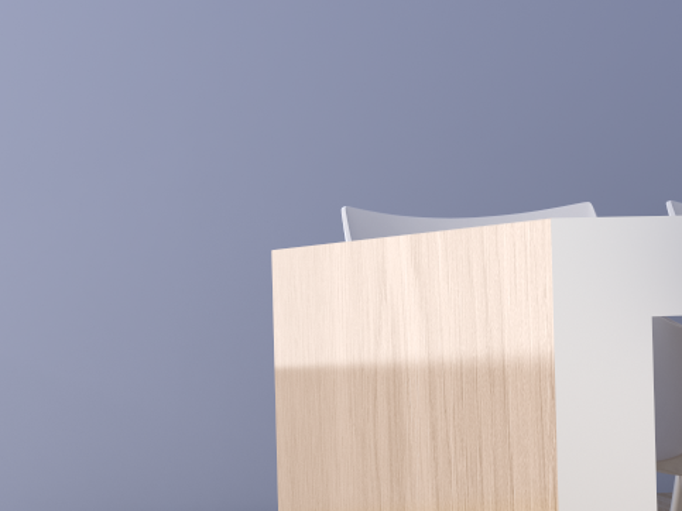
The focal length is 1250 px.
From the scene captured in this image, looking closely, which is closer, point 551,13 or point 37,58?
point 37,58

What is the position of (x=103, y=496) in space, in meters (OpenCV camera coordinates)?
(-0.66, 0.67, 3.42)

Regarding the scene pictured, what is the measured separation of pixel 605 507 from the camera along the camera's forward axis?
0.85m

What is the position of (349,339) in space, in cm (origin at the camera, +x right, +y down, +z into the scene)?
(1, 9, 138)

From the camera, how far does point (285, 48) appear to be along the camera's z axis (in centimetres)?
357

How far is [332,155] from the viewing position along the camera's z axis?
3.59 meters

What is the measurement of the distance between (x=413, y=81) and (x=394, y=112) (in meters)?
0.11

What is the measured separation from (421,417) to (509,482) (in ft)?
0.69

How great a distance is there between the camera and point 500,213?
371 centimetres

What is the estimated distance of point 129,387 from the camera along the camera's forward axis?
3445mm

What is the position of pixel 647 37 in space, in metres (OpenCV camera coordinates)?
(0.90, -0.65, 3.83)

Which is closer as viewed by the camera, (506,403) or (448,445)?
(506,403)

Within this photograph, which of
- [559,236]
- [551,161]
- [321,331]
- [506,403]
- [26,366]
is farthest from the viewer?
[551,161]

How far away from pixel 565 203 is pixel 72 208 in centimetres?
144

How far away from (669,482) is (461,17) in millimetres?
1506

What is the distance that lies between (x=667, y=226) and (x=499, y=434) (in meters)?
0.20

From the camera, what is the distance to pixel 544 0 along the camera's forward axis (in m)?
3.75

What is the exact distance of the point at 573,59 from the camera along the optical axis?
3771 millimetres

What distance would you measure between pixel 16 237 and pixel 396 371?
238 cm

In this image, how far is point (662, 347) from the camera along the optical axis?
6.40 feet

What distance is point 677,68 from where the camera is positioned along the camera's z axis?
12.6ft

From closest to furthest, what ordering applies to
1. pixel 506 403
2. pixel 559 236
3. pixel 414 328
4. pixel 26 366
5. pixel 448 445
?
pixel 559 236 → pixel 506 403 → pixel 448 445 → pixel 414 328 → pixel 26 366

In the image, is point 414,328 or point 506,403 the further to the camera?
point 414,328
